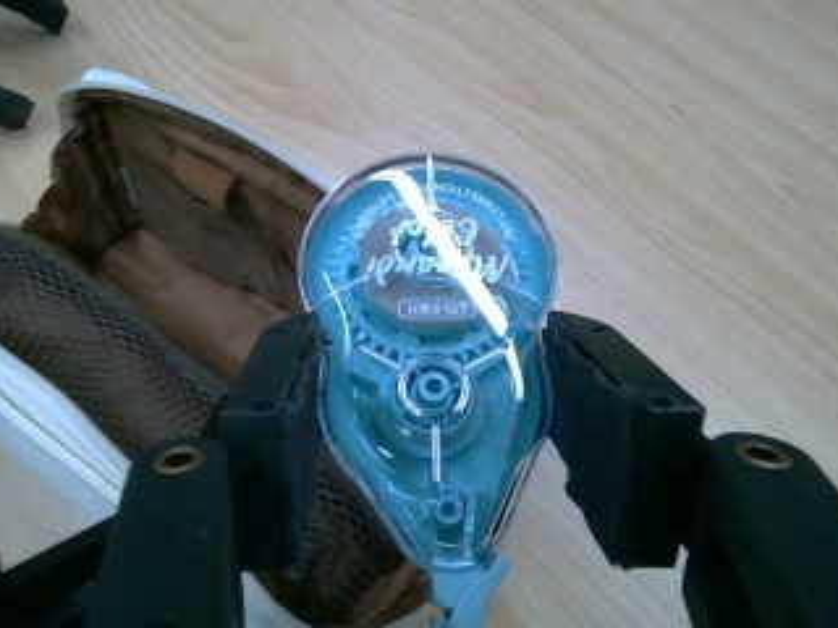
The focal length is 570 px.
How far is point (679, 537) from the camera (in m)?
0.071
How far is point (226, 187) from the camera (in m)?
0.193
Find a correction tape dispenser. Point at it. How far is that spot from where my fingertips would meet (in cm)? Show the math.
Where the fingertips would meet: pixel (429, 346), depth ~ 11.2 cm
Correction tape dispenser: pixel (430, 354), depth ~ 8.8 cm
Forward = object depth - fingertip depth = 8.8 - 11.2 = -2.4 cm
Right of the fingertips ~ -0.2 cm
Down from the fingertips ~ 0.0 cm
Total distance = sqrt(forward**2 + right**2 + down**2) = sqrt((-2.4)**2 + (-0.2)**2 + 0.0**2) = 2.4 cm
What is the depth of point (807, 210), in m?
0.296
